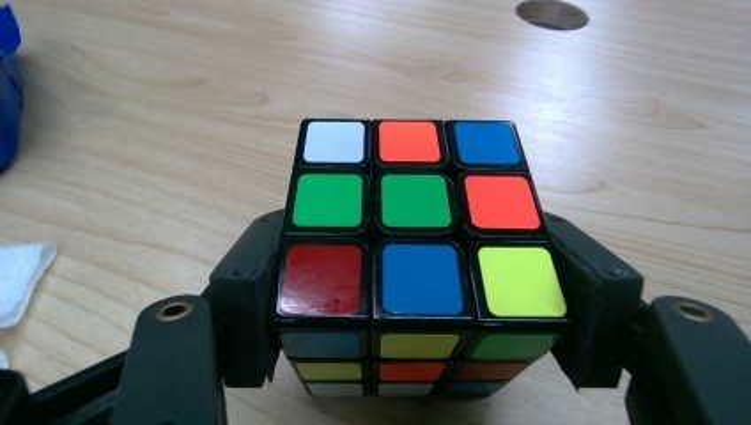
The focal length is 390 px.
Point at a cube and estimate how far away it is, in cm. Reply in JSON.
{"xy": [417, 213], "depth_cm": 7.5}
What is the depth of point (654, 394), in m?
0.060
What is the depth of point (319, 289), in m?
0.066
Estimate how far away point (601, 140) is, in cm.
18.5
